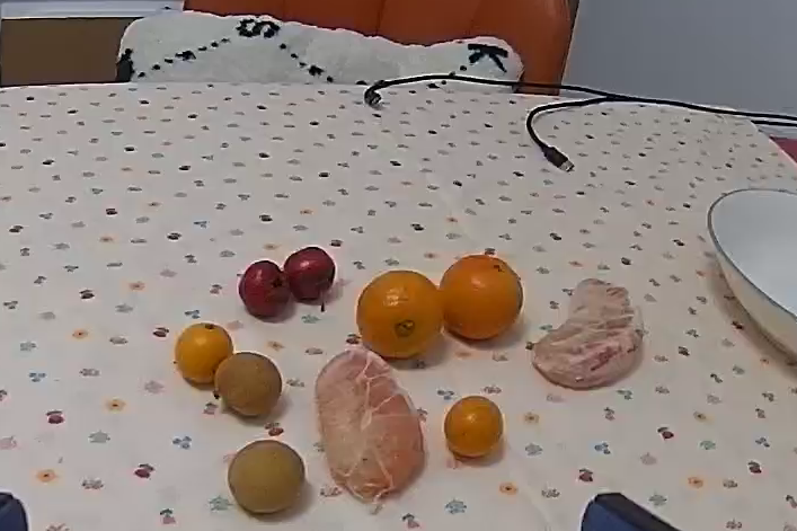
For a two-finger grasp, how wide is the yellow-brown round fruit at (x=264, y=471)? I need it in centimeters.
2.7
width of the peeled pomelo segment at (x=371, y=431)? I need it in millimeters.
38
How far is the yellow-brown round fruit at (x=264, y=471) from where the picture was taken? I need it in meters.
0.291
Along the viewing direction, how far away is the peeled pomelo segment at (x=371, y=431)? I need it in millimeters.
319
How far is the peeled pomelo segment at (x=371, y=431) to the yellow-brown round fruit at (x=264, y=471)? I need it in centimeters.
4.9
